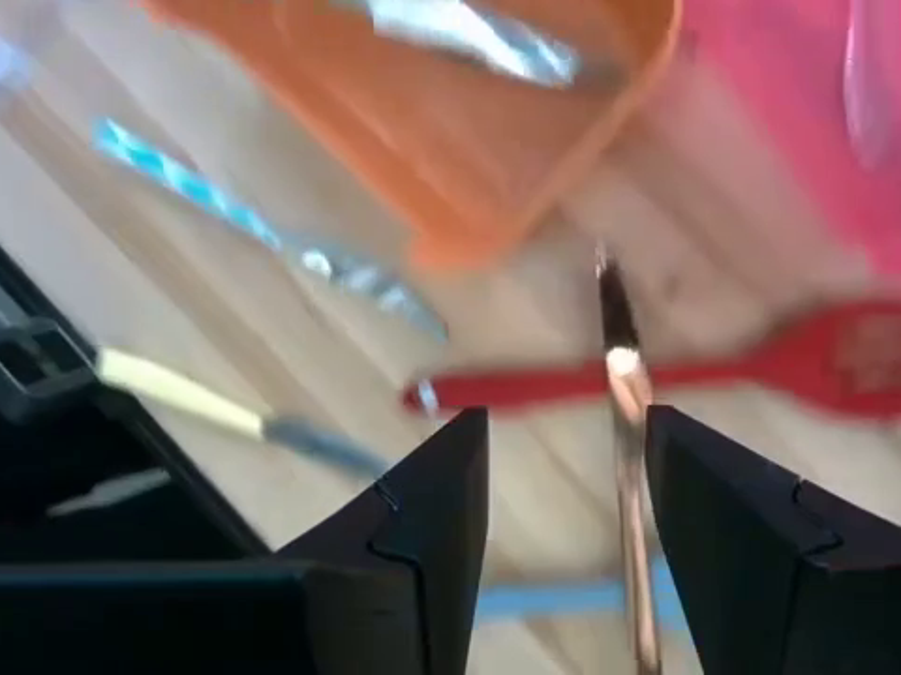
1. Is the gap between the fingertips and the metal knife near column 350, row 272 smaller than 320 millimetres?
yep
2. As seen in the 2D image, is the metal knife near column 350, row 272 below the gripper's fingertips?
nope
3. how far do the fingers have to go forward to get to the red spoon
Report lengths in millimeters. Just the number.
149
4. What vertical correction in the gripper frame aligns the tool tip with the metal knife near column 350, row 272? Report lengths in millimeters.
down: 31
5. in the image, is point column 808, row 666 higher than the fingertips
nope
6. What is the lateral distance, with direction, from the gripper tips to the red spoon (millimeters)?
right: 147
